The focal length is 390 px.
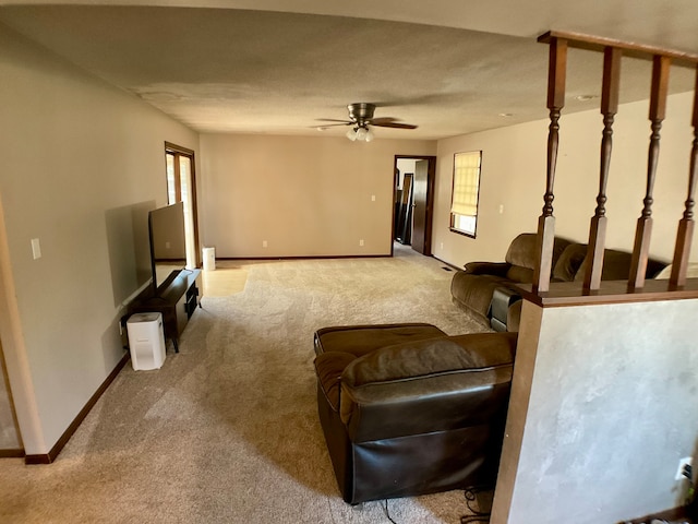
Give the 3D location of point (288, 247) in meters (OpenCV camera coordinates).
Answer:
(-1.17, -0.28, 7.58)

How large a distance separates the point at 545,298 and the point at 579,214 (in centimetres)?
338

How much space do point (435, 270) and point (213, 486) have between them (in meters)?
5.40

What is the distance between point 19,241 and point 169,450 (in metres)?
1.38

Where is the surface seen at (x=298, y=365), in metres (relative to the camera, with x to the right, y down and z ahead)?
(-0.43, 0.87, 3.34)

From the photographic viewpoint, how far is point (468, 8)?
55.8 inches

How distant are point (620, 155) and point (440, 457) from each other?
3434 mm

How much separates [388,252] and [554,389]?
6487mm

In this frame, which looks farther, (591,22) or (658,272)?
(658,272)

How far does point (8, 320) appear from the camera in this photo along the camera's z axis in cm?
200

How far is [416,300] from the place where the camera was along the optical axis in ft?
16.8

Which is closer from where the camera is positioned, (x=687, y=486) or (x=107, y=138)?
(x=687, y=486)

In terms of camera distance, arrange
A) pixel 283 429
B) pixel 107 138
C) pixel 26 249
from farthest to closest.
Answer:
pixel 107 138 > pixel 283 429 > pixel 26 249

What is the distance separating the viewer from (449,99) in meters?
3.64

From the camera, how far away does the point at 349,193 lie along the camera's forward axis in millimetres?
7613

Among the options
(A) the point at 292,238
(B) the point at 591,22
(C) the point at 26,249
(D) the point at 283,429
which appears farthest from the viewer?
(A) the point at 292,238

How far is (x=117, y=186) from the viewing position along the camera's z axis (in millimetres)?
3234

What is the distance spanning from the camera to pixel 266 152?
7.18 m

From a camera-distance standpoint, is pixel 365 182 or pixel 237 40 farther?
pixel 365 182

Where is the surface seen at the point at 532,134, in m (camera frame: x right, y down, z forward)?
(2.29, -1.59, 4.92)

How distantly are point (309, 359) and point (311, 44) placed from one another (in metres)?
2.42

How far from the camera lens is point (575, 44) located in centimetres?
162

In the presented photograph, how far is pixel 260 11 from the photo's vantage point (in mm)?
1755
